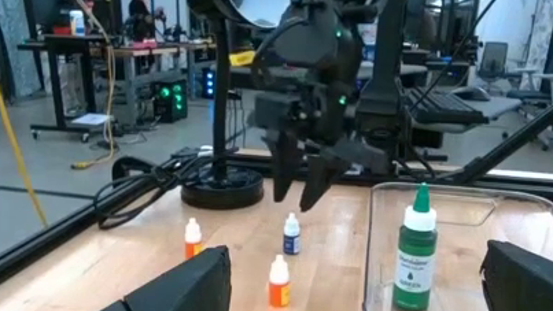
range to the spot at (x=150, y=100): 487 cm
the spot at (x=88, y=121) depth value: 447 cm
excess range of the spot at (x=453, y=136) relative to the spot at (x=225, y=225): 43 cm
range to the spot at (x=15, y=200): 302 cm
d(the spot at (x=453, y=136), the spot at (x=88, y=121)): 411 cm
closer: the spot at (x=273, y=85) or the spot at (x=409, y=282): The spot at (x=409, y=282)
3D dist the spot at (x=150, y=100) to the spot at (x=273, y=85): 461 cm
